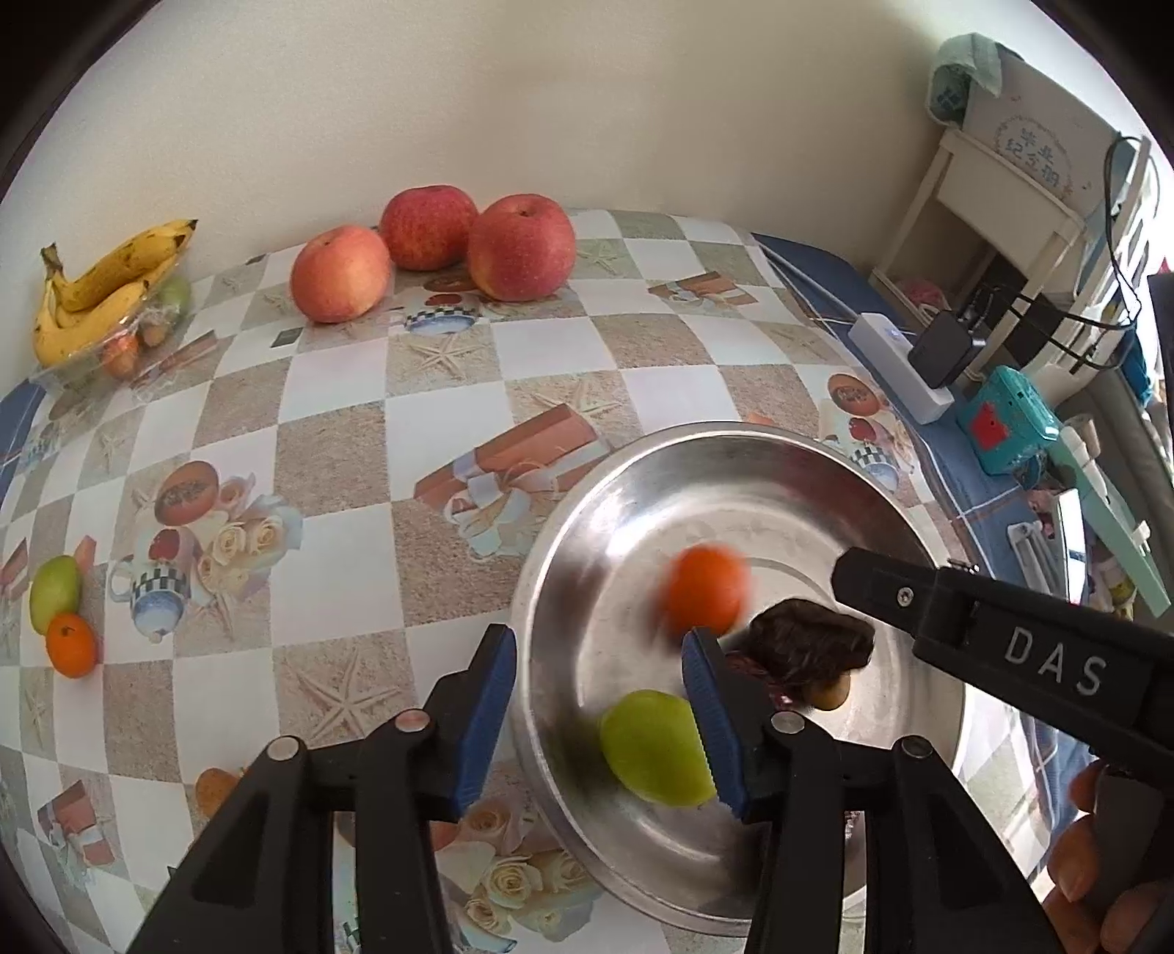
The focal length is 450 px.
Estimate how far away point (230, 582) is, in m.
0.16
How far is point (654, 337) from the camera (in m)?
0.27
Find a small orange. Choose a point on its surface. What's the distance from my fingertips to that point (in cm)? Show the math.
Where the fingertips would meet: at (593, 634), depth: about 13.1 cm
Small orange: at (706, 588), depth: about 17.4 cm
Ahead = object depth - fingertip depth = 17.4 - 13.1 = 4.3 cm
Right of the fingertips: about 4.5 cm
Down from the fingertips: about -0.6 cm
Straight-line distance = sqrt(ahead^2 + right^2 + down^2) = sqrt(4.3^2 + 4.5^2 + (-0.6)^2) = 6.3 cm
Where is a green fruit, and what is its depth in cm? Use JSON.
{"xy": [650, 740], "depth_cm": 13.7}
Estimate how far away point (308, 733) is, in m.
0.14
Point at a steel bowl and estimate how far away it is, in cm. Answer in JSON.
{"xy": [764, 492], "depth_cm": 22.4}
